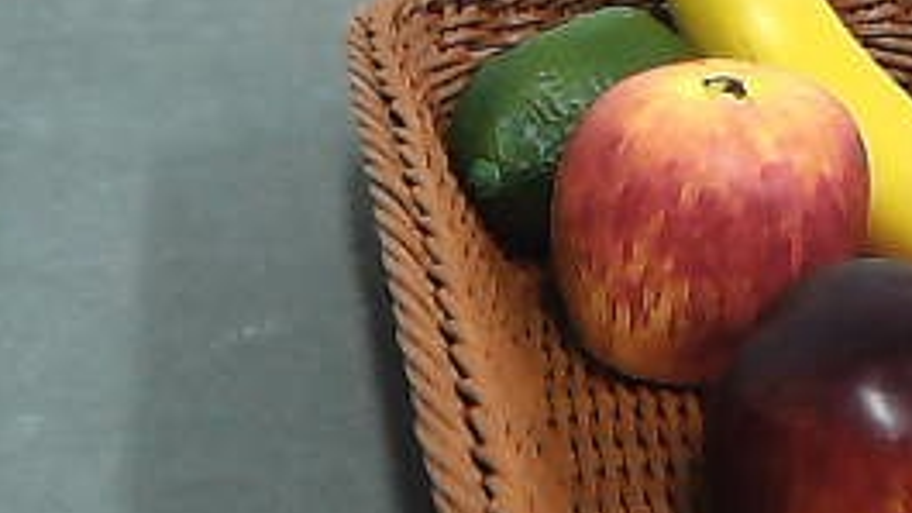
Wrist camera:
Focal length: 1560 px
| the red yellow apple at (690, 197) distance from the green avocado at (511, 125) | 8 centimeters |
